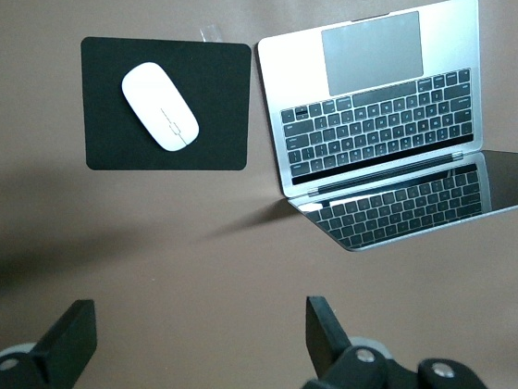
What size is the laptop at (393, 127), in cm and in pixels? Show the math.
Actual span ≈ 30.0 cm
Edge pixels: (275, 151), (480, 110)
Apparent span = √((480 - 275)² + (151 - 110)²) = 209 px
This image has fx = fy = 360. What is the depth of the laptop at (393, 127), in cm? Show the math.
Depth = focal length · actual span / apparent span = 360 · 30.0 / 209 = 51.7 cm
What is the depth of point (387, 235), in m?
0.307
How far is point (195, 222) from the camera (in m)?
0.491
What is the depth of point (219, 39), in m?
0.444
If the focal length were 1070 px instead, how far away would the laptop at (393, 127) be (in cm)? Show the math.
Depth = focal length · actual span / apparent span = 1070 · 30.0 / 209 = 153.6 cm
